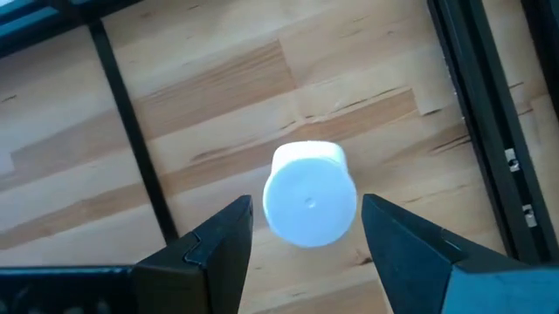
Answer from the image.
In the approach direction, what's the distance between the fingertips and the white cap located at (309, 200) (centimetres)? 0.9
